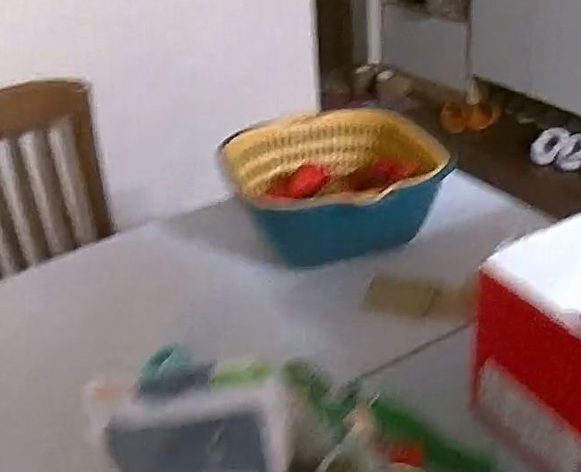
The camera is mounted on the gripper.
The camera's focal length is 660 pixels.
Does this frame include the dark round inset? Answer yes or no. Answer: No.
